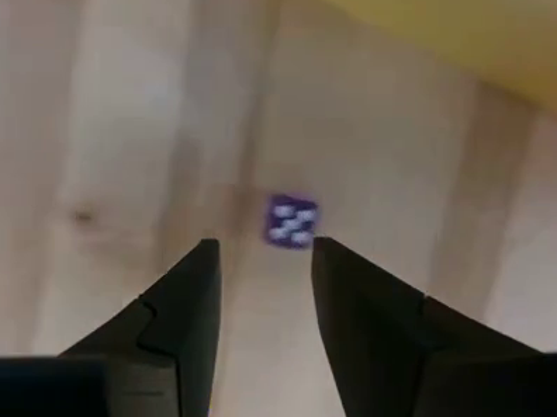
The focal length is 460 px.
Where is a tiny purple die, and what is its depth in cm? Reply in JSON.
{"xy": [290, 219], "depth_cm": 13.1}
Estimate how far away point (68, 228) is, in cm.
13.7
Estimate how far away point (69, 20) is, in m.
0.13
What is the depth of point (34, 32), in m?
0.13
